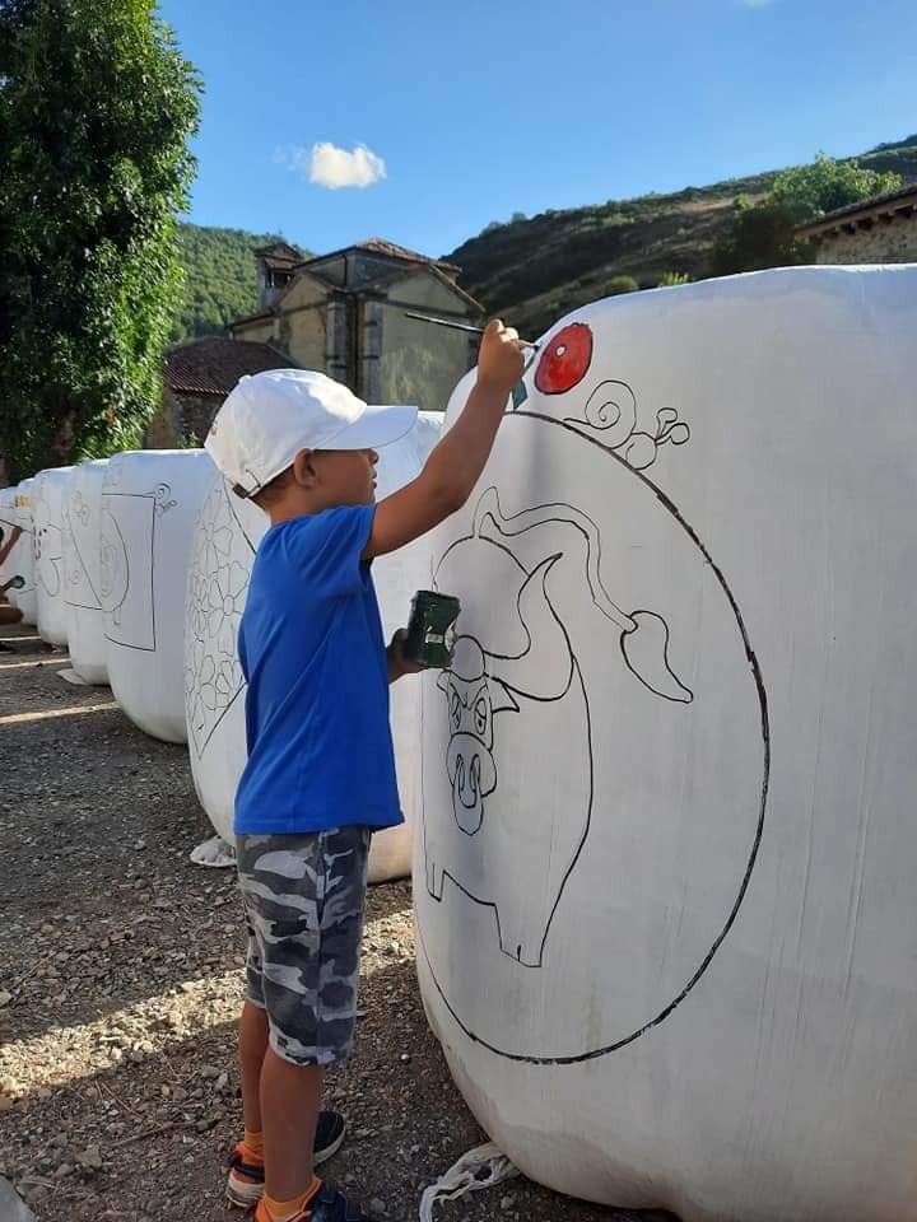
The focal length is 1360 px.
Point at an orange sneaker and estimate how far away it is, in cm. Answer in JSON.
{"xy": [254, 1169], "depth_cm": 163.9}
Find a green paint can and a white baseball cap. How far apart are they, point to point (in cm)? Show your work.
Green paint can: pixel (431, 628), depth ≈ 157.1 cm
White baseball cap: pixel (293, 425), depth ≈ 153.6 cm
Offset across the image ≈ 27.6 cm
Depth offset = 157.1 - 153.6 = 3.5 cm
Distance = √(offset across the image² + depth offset²) = √(27.6² + 3.5²) = 27.8 cm
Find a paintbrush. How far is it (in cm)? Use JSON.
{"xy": [457, 326], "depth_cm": 170.1}
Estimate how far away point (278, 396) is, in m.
1.547
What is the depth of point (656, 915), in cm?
141.0
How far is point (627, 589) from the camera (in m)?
1.421
